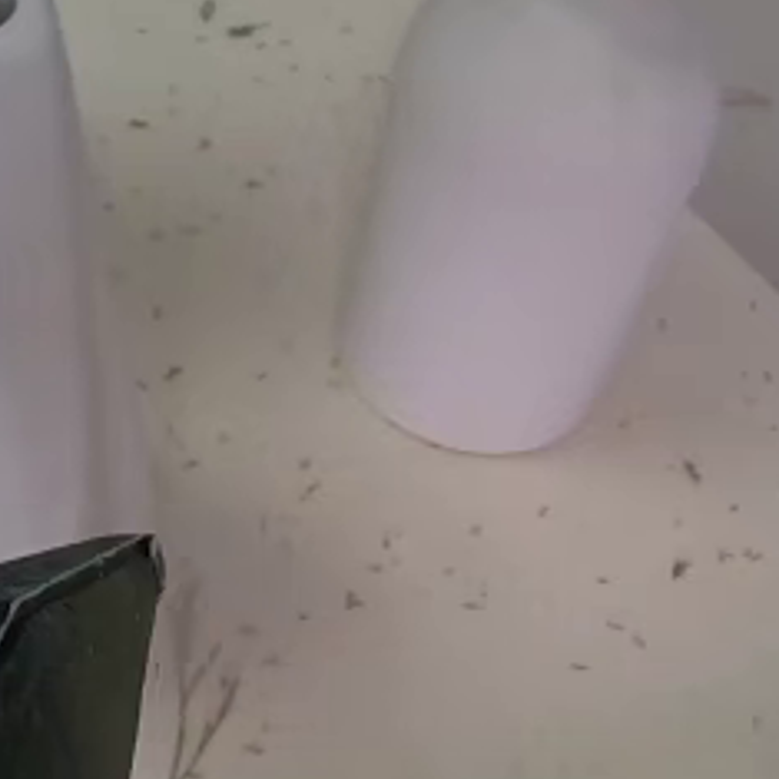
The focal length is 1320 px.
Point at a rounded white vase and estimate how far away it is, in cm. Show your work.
Pixel: (551, 120)
Edges: (387, 127), (692, 189)
Size in pixels = sqrt((692 - 387)**2 + (189 - 127)**2) = 311 px
Physical size ~ 7.1 cm
Distance = focal length * physical size / size in pixels = 1320 * 7.1 / 311 = 30.1 cm
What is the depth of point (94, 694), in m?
0.09
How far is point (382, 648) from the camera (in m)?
0.30
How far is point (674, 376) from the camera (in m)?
0.39
